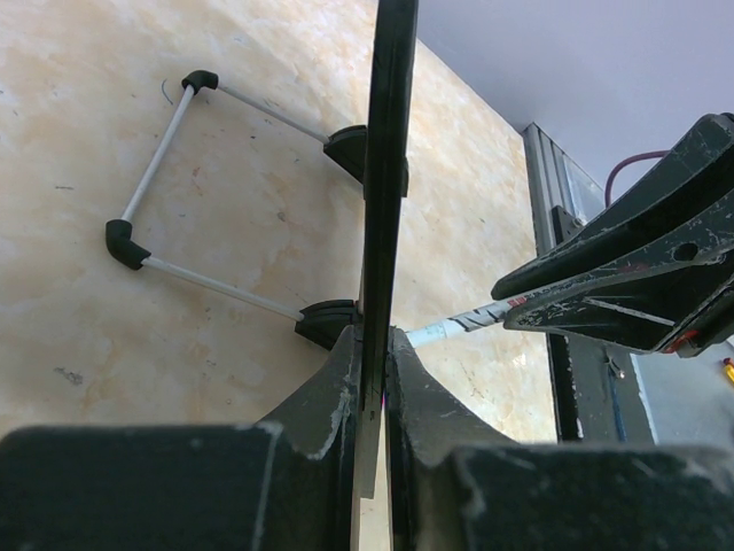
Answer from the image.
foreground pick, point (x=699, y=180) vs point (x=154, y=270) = point (x=699, y=180)
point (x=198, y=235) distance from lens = 26.4 cm
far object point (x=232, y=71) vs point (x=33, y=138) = point (x=232, y=71)
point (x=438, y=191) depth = 46.7 cm
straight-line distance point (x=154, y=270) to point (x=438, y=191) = 29.5 cm
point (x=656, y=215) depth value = 21.5 cm
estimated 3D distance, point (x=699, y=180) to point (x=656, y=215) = 2.1 cm
